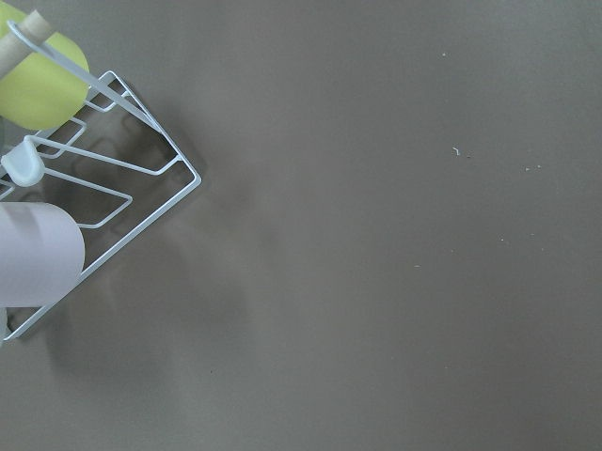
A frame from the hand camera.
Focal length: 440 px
### What is the depth value of the surface at (244, 247)?
A. 0.052 m
B. 0.101 m
C. 0.391 m
D. 0.199 m
C

### Compute the depth of the surface at (300, 343) in camera coordinates.
A. 0.381 m
B. 0.245 m
A

### Report the depth value at the surface at (295, 44).
A. 0.398 m
B. 0.811 m
A

